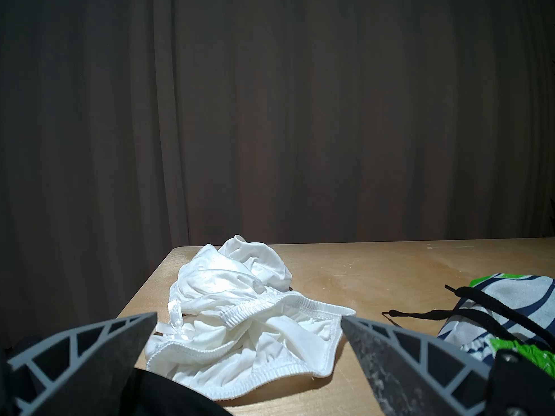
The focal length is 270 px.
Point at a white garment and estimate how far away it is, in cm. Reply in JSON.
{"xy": [247, 332], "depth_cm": 22.8}
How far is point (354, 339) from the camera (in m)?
0.101
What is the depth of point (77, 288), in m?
1.141
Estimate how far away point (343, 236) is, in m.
1.104
